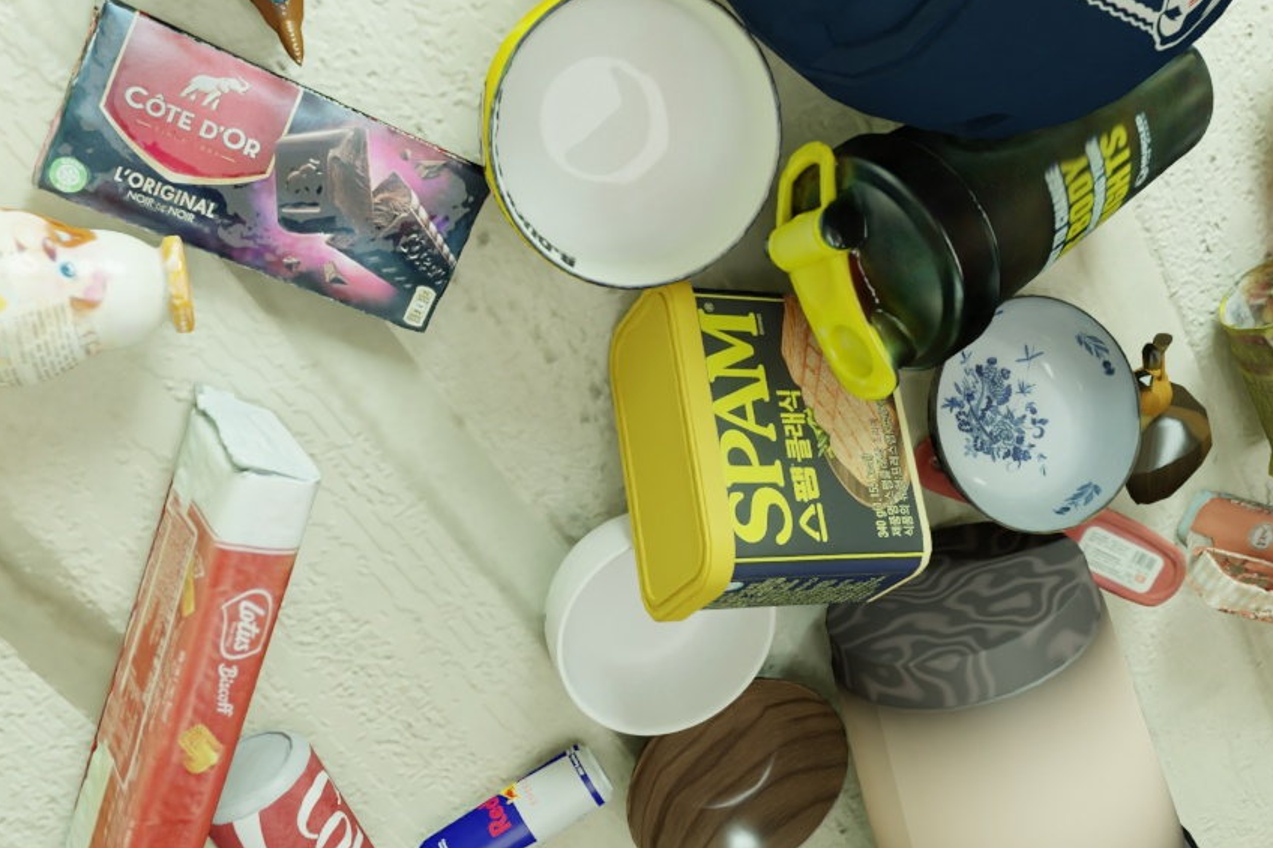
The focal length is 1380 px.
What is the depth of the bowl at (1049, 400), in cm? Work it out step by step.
Edge pixels: (1035, 295), (1035, 534)
Real size across the line of sight: about 11.7 cm
Apparent size = 534 - 295 = 239 px
Depth = focal length * real size / apparent size = 1380 * 11.7 / 239 = 67.6 cm
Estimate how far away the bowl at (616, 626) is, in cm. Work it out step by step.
Edge pixels: (556, 571), (745, 690)
Real size across the line of sight: about 10.4 cm
Apparent size = sqrt((745 - 556)^2 + (690 - 571)^2) = 223 px
Depth = focal length * real size / apparent size = 1380 * 10.4 / 223 = 64.4 cm
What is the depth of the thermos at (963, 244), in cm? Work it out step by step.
Edge pixels: (798, 301), (1200, 57)
Real size across the line of sight: about 19.8 cm
Apparent size = sqrt((1200 - 798)^2 + (301 - 57)^2) = 470 px
Depth = focal length * real size / apparent size = 1380 * 19.8 / 470 = 58.1 cm
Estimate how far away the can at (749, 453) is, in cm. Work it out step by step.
Edge pixels: (679, 283), (679, 620)
Real size across the line of sight: about 14.4 cm
Apparent size = 620 - 283 = 337 px
Depth = focal length * real size / apparent size = 1380 * 14.4 / 337 = 59.0 cm
